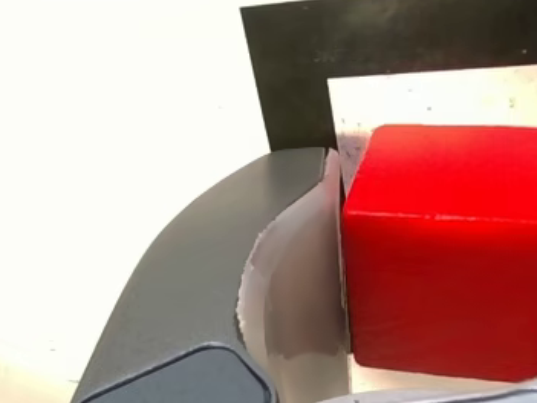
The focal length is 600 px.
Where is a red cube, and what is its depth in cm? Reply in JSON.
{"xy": [452, 213], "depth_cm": 10.7}
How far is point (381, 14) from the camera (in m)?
0.13
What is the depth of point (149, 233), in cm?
18.0
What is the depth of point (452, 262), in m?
0.11
